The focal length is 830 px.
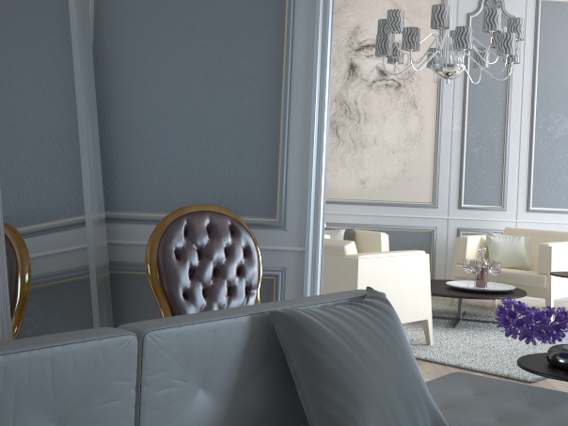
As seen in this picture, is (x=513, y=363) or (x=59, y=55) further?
(x=513, y=363)

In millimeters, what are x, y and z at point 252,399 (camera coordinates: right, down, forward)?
(-62, 368, 1671)

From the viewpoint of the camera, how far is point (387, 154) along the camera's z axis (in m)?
6.95

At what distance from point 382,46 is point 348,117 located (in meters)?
1.46

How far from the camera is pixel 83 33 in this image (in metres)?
3.03

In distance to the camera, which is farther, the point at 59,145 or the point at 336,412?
the point at 59,145

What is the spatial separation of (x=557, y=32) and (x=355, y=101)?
1.82m

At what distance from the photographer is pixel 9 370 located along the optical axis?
4.04ft

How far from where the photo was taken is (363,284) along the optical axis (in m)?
4.36

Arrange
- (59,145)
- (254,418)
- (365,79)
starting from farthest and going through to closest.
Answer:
(365,79), (59,145), (254,418)

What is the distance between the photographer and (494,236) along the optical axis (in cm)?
651

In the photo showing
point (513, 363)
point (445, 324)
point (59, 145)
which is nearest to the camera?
point (59, 145)

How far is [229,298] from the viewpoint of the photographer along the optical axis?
120 inches

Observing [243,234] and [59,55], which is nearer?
[59,55]

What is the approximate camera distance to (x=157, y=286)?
290 centimetres

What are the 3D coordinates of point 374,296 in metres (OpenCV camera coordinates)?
(0.21, 0.19, 1.92)

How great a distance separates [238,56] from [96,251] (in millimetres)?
933

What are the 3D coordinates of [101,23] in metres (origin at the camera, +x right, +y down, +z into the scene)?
(-0.71, -0.74, 3.25)

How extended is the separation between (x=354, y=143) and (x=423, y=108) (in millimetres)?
657

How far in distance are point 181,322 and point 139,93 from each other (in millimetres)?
1912

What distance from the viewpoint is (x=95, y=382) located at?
4.46 feet

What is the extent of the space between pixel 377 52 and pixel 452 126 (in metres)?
1.68

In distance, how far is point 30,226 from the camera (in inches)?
88.6
